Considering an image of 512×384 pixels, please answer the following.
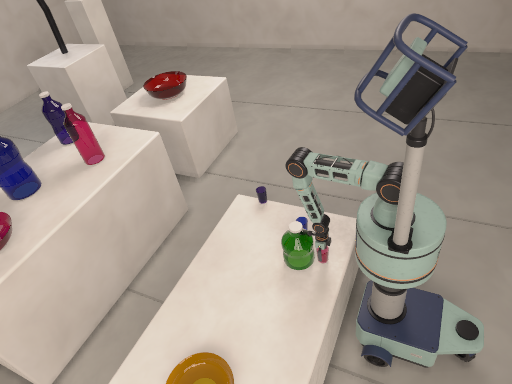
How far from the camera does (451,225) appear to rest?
101.05 inches

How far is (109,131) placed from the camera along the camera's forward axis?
2.707 meters

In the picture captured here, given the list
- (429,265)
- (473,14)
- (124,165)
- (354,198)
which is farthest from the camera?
(473,14)

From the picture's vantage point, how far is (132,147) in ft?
8.163

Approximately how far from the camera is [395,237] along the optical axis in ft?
4.441

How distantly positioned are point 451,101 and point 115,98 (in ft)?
12.167

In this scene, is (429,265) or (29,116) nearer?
(429,265)

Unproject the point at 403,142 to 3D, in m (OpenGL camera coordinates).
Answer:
(1.341, 0.450, -3.343)

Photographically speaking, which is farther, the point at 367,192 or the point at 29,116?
the point at 29,116

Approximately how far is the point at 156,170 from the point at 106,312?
3.322ft

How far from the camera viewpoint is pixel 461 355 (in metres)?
1.888

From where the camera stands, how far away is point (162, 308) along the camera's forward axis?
192.9cm

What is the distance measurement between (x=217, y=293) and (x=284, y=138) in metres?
2.100

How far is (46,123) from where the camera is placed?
188.01 inches

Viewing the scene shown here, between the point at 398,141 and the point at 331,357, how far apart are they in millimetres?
2116

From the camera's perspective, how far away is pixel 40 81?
158.94 inches

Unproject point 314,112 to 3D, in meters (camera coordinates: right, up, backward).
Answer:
(0.631, 0.858, -3.966)

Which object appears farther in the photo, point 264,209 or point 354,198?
point 354,198

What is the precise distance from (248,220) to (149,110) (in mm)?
1550

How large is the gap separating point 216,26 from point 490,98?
3.926m

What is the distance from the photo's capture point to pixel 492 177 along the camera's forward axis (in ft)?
9.348

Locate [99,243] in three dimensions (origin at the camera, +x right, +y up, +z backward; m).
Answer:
(-0.969, -0.319, -2.277)

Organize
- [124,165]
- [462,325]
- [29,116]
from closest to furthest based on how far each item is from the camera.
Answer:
[462,325] < [124,165] < [29,116]
